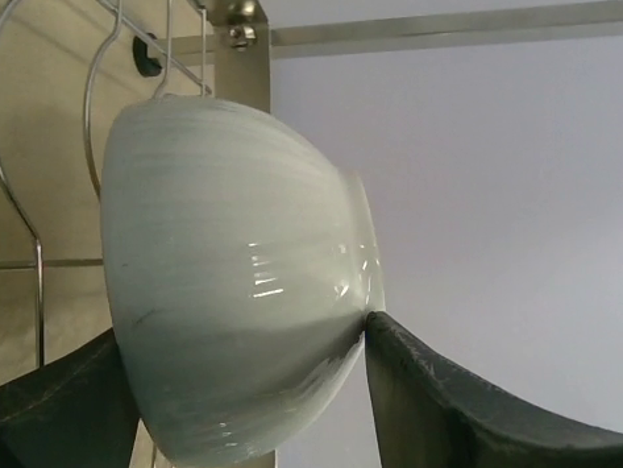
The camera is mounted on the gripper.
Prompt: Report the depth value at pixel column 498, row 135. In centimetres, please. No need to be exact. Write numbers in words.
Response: Sixty-three centimetres

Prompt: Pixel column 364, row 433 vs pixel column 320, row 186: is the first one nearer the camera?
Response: No

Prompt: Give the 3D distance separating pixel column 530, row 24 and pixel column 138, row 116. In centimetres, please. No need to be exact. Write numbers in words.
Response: Twenty centimetres

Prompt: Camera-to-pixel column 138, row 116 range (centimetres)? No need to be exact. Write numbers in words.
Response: Eleven centimetres

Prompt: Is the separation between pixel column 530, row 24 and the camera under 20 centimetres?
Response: No

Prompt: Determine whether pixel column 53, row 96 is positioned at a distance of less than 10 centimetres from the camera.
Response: No

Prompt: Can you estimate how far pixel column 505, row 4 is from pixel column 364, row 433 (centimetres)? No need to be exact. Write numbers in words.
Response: Fifty-three centimetres

